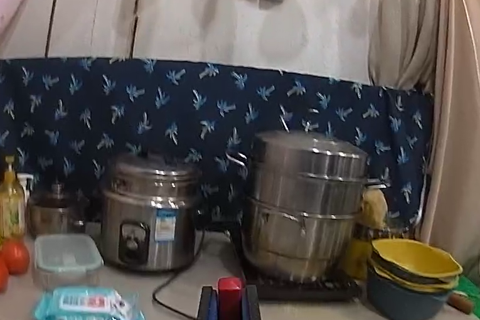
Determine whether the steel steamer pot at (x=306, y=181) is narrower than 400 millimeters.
Yes
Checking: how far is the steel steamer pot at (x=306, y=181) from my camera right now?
801 millimeters
